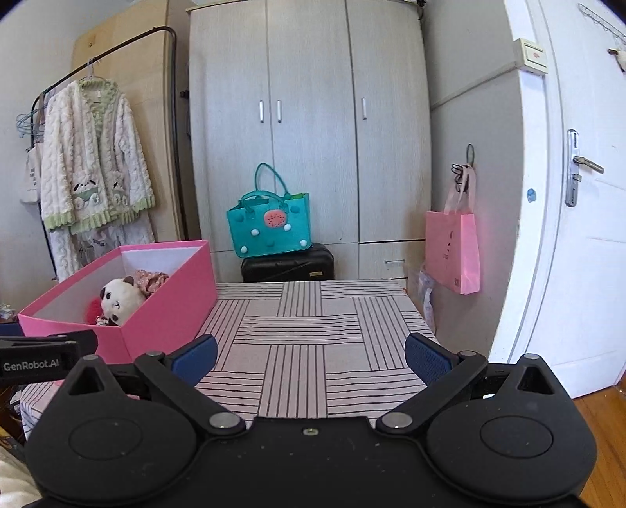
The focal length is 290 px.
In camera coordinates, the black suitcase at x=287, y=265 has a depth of 1.09 metres.
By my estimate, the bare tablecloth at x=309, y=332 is 0.42 metres from the camera.
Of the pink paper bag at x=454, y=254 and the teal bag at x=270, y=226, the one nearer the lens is the pink paper bag.
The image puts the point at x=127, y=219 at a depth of 1.10 metres.
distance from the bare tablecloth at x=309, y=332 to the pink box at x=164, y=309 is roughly 0.20 metres
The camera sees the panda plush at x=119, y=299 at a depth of 0.34 metres.
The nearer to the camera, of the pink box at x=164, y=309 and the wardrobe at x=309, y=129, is the pink box.
